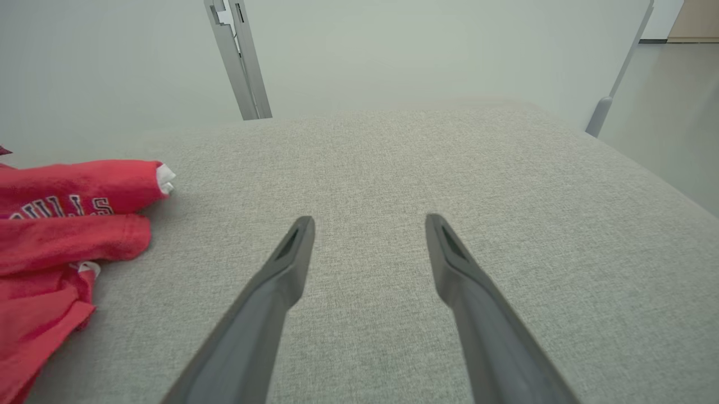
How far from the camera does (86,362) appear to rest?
0.15 metres

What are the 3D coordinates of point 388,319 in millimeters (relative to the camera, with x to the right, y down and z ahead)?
(18, 72, 167)

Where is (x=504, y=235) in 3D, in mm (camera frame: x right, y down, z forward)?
(111, 27, 213)

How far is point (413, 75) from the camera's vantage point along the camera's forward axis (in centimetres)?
70.0

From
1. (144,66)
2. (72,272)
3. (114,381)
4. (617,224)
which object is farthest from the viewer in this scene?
(144,66)

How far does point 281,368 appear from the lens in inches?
5.90

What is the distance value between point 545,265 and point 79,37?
0.92 meters

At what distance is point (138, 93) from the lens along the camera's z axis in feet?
2.12

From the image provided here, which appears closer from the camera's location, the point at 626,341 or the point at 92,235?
the point at 626,341

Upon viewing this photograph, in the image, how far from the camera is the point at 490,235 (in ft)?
0.70

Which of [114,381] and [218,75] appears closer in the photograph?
[114,381]

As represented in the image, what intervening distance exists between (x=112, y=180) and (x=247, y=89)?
559mm

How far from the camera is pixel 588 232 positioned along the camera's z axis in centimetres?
21.6

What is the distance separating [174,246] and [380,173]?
0.613ft

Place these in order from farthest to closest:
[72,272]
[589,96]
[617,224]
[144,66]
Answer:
[589,96] → [144,66] → [617,224] → [72,272]

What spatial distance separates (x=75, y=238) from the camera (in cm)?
17.3

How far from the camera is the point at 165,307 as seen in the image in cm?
17.6

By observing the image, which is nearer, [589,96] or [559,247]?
[559,247]

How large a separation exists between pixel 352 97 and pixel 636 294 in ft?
2.18

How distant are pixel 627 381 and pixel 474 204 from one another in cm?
14.4

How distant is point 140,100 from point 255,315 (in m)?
0.82

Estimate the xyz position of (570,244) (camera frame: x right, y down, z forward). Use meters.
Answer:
(0.160, 0.034, 0.206)

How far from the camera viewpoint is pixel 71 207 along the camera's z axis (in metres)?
0.19
